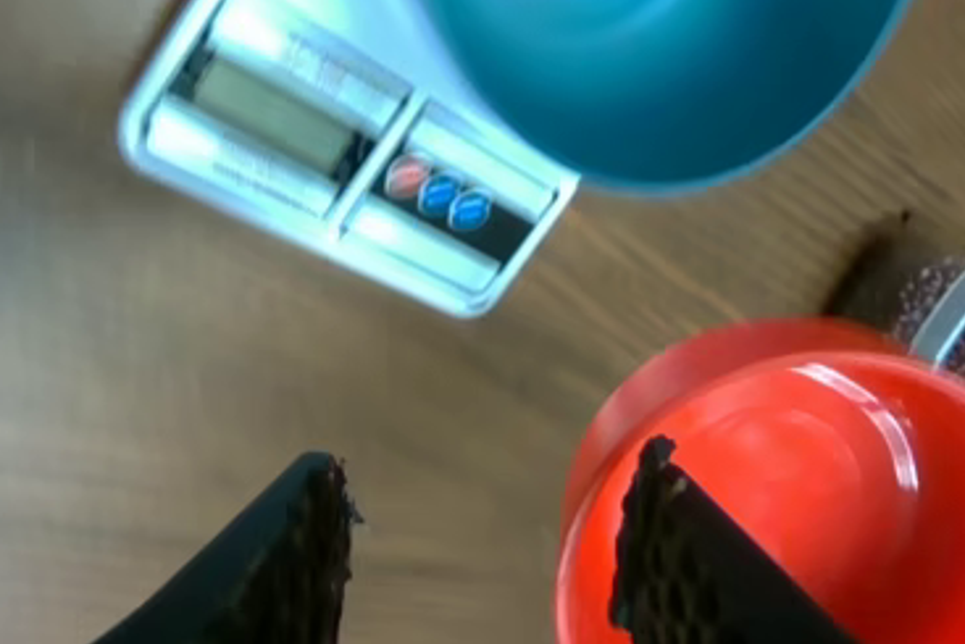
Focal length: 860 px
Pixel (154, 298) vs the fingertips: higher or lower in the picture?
Higher.
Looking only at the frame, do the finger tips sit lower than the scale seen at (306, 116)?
Yes.
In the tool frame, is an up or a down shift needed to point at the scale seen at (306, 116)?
Down.
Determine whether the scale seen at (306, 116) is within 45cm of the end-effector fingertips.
Yes.
